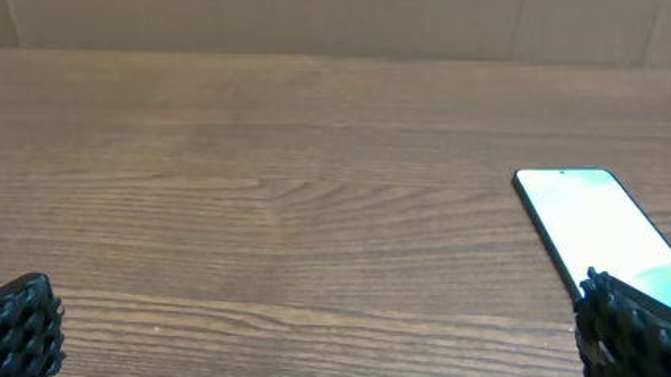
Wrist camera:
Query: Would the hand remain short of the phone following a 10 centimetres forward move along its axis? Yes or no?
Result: yes
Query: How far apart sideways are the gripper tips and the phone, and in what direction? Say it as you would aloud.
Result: nineteen centimetres to the right
